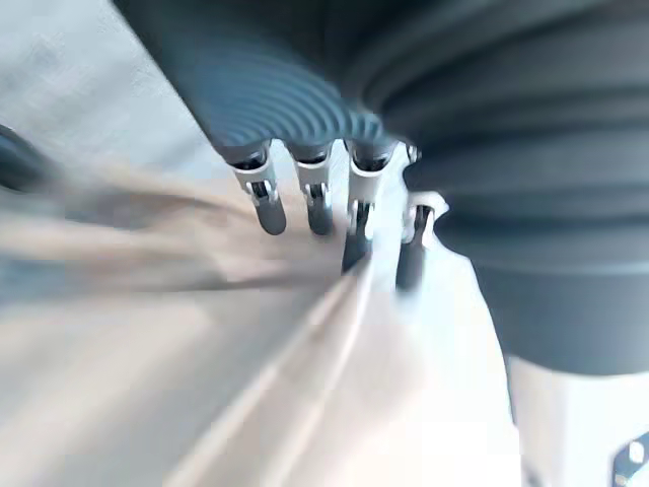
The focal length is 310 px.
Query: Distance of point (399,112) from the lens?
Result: 64mm
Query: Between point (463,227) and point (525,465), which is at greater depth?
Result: Point (525,465)
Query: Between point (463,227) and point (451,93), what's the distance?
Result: 30mm
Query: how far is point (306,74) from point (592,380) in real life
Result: 97mm
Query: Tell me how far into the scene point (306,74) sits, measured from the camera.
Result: 67mm
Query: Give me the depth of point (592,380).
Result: 73mm
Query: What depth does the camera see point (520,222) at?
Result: 61mm
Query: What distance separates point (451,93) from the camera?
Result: 54mm
